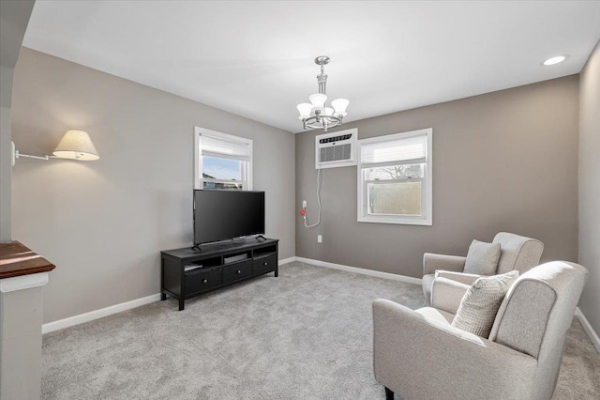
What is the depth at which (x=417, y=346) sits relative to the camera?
1364mm

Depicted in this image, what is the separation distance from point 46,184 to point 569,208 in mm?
5242

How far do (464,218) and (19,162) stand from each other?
4749mm

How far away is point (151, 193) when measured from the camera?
321 cm

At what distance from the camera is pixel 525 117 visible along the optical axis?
3.14 meters

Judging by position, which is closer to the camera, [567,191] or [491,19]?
[491,19]

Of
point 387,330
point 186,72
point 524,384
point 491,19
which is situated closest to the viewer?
point 524,384

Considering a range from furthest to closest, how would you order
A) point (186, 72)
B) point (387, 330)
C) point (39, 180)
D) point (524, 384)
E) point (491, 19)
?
point (186, 72) > point (39, 180) > point (491, 19) > point (387, 330) > point (524, 384)

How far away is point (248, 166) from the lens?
439 centimetres

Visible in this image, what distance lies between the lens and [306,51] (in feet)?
8.03

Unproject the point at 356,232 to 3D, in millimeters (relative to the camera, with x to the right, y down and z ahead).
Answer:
(938, 535, 4477)

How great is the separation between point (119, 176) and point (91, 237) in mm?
674

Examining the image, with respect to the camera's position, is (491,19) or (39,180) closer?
(491,19)

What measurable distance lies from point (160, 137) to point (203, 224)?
118 centimetres

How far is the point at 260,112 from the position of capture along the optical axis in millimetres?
4117

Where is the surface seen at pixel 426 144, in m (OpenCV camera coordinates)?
(1.79, -0.79, 3.84)

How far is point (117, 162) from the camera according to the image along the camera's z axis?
9.61 feet

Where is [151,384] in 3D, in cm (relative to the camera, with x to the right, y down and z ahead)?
(-97, 120, 177)

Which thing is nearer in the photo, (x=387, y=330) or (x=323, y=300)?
(x=387, y=330)

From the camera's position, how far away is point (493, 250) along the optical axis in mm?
2518

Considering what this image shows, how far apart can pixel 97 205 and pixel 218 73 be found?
1860 millimetres

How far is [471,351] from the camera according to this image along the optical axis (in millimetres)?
1181

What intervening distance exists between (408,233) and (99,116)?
4.07 meters
